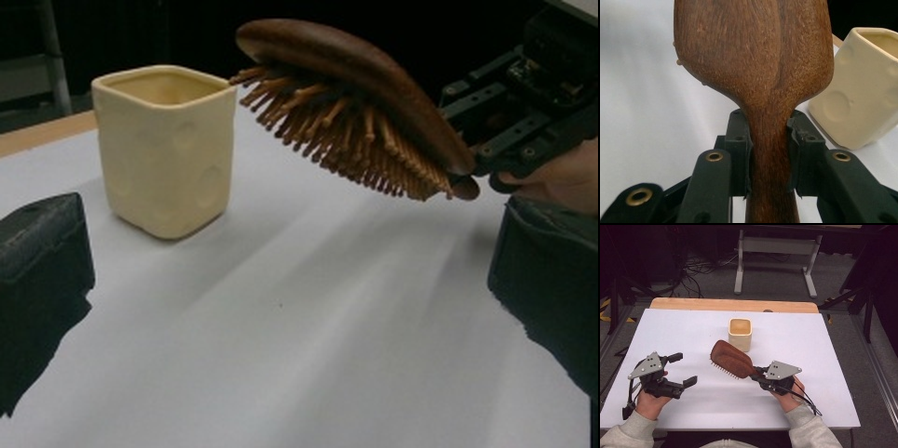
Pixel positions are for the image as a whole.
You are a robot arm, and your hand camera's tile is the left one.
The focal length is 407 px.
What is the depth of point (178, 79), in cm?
32.6
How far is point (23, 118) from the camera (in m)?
1.946
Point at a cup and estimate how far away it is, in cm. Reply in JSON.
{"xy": [165, 148], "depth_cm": 26.4}
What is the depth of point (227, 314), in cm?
26.4
